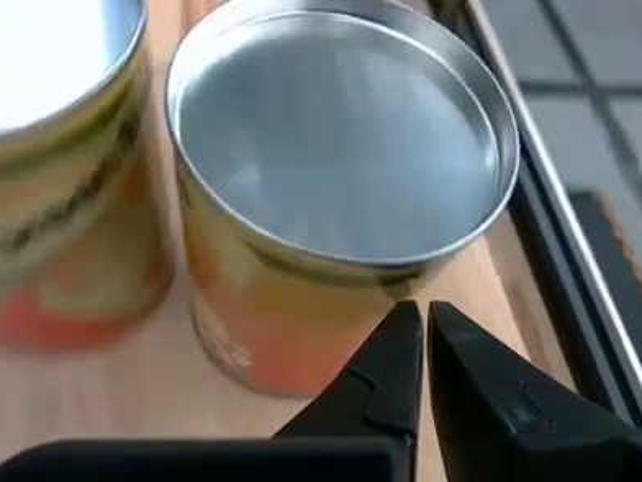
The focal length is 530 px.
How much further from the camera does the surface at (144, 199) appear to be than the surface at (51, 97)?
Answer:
The surface at (144, 199) is farther by 5.0 centimetres.
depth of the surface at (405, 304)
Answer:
Approximately 10.2 centimetres.
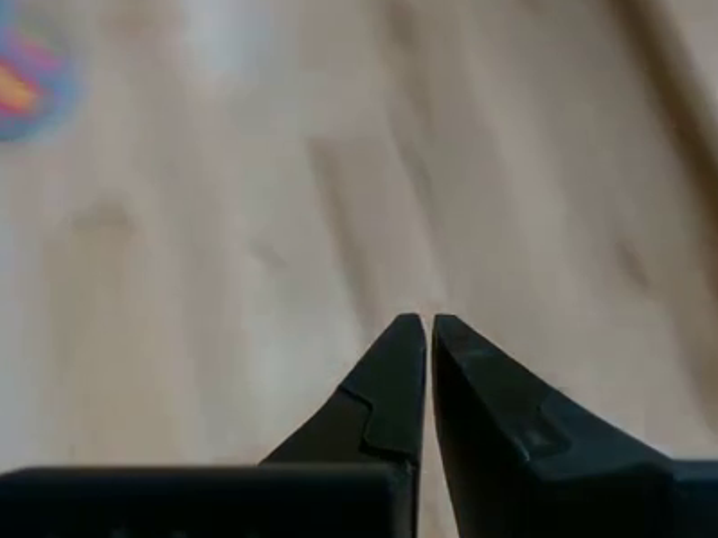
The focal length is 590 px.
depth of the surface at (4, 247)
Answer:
Approximately 28.8 centimetres.
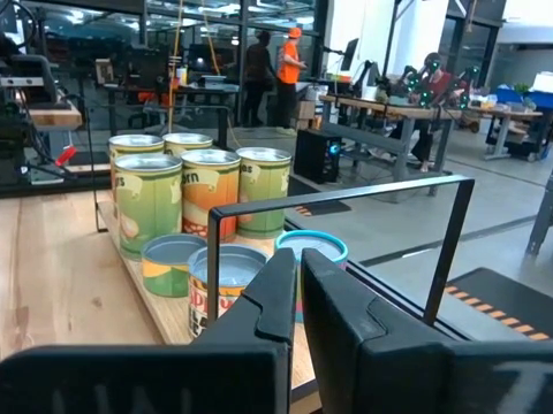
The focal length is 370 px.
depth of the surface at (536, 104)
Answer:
Approximately 436.7 centimetres.
